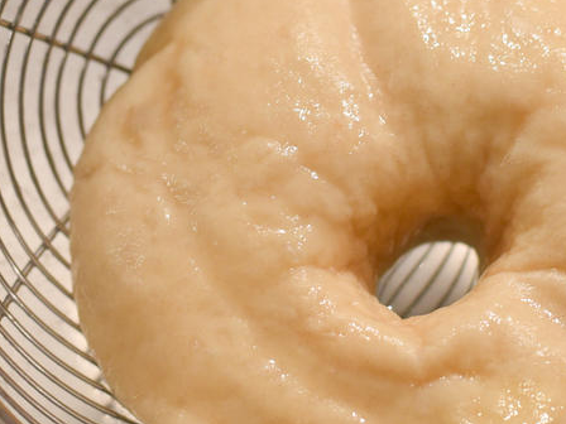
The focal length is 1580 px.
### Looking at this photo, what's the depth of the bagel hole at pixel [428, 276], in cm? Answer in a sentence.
The bagel hole at pixel [428, 276] appears at a camera distance of 25.9 centimetres.

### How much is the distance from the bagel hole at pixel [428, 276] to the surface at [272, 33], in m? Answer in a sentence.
The real-world distance between the bagel hole at pixel [428, 276] and the surface at [272, 33] is approximately 0.055 metres.

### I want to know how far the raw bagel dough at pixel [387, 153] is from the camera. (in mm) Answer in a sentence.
In camera coordinates, the raw bagel dough at pixel [387, 153] has a depth of 221 millimetres.

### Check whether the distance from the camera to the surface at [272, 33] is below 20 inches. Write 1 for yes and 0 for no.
1

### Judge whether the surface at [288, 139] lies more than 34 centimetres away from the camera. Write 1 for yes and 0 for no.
0

